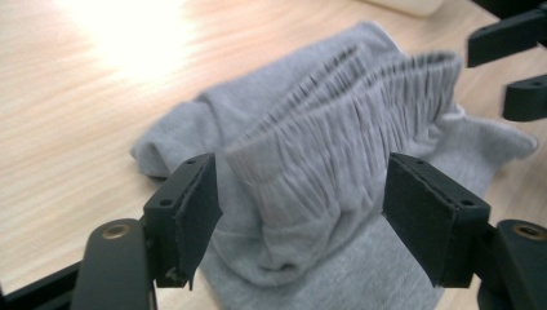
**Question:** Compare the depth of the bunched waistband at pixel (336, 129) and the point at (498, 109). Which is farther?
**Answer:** It would be the point at (498, 109).

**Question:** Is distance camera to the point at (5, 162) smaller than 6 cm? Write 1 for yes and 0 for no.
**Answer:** 0

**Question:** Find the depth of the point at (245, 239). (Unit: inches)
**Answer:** Estimated at 6 in.

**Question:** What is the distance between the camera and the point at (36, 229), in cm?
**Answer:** It's roughly 14 cm from the lens.

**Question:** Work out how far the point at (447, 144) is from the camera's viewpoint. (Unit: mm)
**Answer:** Roughly 208 mm from the viewpoint.

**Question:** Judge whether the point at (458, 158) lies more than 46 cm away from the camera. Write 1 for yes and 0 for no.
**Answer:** 0

